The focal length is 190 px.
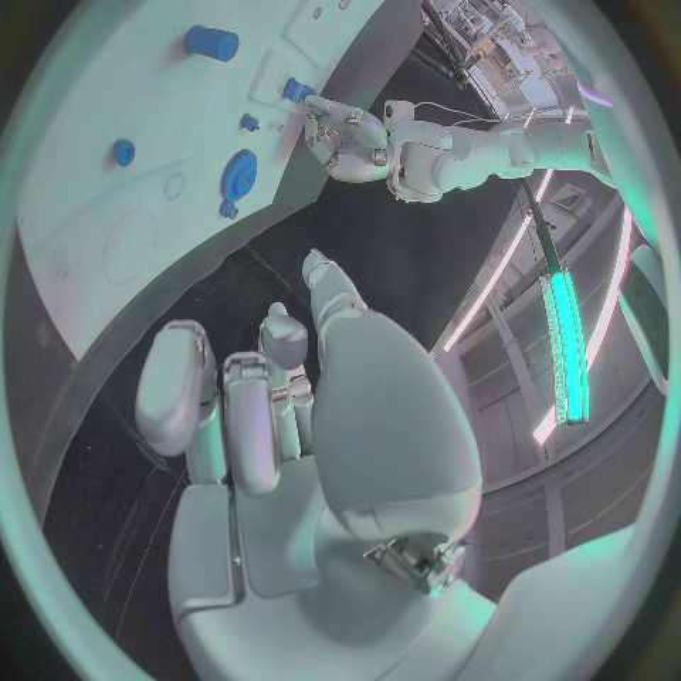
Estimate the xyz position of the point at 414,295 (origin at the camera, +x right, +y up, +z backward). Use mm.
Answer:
(513, 225, -1135)

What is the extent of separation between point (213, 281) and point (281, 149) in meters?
0.550

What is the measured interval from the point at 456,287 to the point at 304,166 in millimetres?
1149

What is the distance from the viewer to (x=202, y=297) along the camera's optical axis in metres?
0.611

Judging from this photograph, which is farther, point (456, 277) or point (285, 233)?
point (456, 277)

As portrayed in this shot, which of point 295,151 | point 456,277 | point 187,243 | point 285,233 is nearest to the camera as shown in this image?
point 187,243

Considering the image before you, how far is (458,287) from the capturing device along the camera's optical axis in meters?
1.109

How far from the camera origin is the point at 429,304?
3.780 ft

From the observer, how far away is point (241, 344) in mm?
707

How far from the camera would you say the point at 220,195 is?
19.4 cm

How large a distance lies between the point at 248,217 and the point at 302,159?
168 mm

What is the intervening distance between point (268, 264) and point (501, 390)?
294.7 cm

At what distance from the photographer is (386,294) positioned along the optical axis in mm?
1135

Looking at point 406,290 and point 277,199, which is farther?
point 406,290

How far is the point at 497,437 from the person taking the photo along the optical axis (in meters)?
1.848

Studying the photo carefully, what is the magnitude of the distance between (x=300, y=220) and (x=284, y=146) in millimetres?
732

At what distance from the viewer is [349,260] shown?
3.474 ft

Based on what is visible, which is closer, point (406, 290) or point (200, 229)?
point (200, 229)

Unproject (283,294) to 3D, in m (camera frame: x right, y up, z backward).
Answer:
(-0.228, 0.165, -0.831)

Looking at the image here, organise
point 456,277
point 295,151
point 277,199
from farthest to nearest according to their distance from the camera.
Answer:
1. point 456,277
2. point 277,199
3. point 295,151

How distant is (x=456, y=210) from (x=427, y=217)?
21.1cm

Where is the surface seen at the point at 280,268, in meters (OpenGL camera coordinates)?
(-0.247, 0.263, -0.836)

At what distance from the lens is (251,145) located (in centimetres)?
18.4
